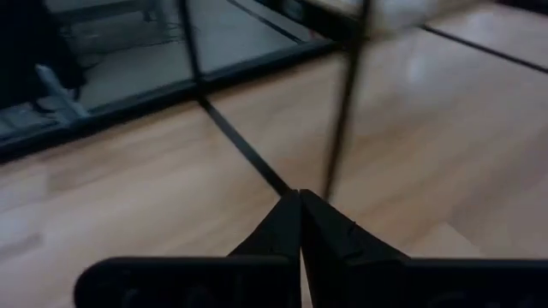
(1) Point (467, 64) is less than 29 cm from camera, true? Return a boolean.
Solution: False
